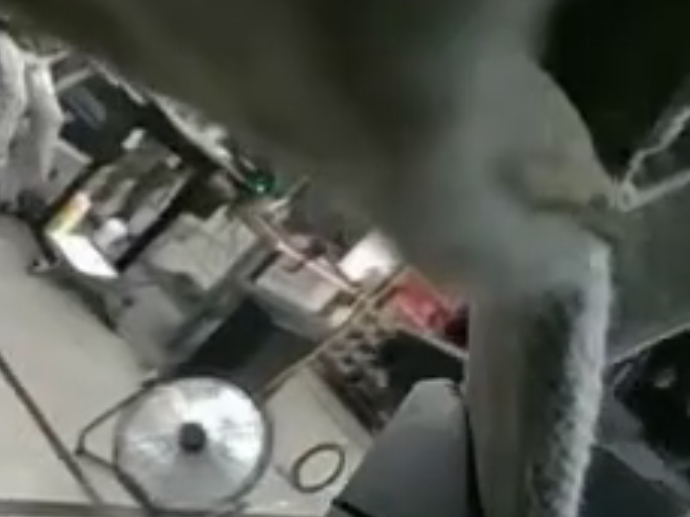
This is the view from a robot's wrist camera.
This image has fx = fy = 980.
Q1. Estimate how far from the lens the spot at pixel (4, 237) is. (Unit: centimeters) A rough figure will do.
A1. Approximately 459cm.

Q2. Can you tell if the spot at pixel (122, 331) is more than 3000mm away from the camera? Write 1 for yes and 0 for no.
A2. 1

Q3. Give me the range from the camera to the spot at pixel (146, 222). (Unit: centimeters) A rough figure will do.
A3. Estimated at 512cm.

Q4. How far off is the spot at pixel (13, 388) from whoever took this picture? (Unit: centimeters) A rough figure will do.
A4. About 350cm from the camera.

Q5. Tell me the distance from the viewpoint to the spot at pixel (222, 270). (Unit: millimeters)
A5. 5368mm from the camera.

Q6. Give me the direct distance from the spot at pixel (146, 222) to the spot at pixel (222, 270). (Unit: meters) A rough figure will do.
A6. Somewhere around 0.50m.

